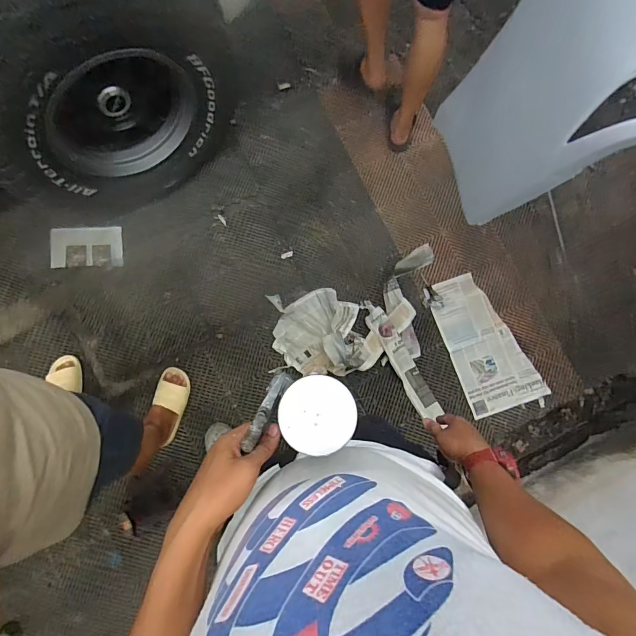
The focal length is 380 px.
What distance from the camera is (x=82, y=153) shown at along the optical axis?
46.80 inches

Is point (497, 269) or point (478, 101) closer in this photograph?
point (478, 101)

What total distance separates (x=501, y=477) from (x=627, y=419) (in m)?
1.510

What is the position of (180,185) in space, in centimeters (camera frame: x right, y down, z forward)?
(-54.7, -52.7, 149.3)

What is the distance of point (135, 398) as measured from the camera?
1.424 metres

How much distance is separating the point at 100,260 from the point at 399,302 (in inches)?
47.03

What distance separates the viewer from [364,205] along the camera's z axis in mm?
1572

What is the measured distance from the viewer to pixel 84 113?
1.131 meters

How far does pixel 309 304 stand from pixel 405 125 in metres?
0.803

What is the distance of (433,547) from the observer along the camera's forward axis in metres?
0.270

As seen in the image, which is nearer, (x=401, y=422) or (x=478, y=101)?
(x=478, y=101)

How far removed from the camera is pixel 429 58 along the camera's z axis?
4.178 ft

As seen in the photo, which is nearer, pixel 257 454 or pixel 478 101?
pixel 257 454

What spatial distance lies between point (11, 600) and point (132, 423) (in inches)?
24.78

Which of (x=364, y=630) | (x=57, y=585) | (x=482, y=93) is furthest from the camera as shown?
(x=57, y=585)

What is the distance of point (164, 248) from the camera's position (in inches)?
58.76

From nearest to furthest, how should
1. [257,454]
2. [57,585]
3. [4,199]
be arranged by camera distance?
[257,454] → [57,585] → [4,199]

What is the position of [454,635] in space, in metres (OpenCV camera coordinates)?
(0.072, 0.167, 0.198)

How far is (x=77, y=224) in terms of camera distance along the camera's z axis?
4.773 ft

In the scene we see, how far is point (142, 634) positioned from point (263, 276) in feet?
4.065

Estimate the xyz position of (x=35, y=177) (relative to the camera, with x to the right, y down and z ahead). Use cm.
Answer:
(-94.8, -47.3, 126.3)

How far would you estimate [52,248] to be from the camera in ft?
4.808

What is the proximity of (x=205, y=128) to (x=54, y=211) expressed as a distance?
647mm
